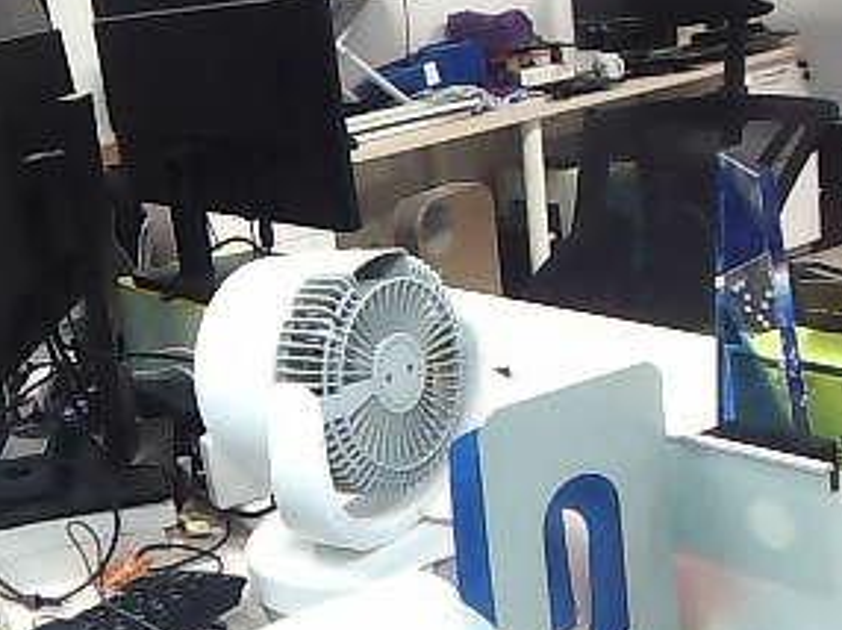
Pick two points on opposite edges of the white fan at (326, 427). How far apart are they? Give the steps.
Physical size: about 22.8 cm
Edge pixels: (203, 443), (471, 410)
Size in pixels = sqrt((471 - 203)^2 + (443 - 410)^2) = 270 px
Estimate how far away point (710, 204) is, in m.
2.241
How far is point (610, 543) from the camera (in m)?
0.915
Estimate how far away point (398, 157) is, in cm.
375.7
